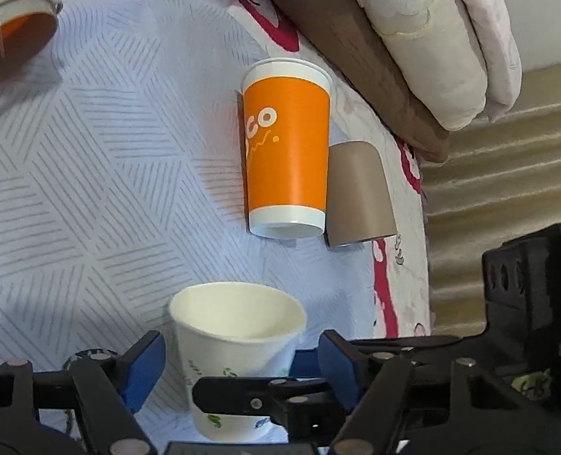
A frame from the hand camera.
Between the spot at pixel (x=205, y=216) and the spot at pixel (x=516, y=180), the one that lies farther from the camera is the spot at pixel (x=516, y=180).
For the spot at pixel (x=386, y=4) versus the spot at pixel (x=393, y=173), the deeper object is the spot at pixel (x=393, y=173).
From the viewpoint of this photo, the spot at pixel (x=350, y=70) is sixty centimetres away.
